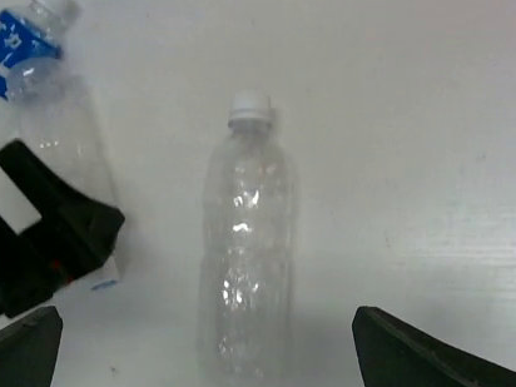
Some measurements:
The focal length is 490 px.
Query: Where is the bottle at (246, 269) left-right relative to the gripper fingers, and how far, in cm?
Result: 3.1 cm to the right
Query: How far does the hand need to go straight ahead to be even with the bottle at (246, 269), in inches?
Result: approx. 6.4 in
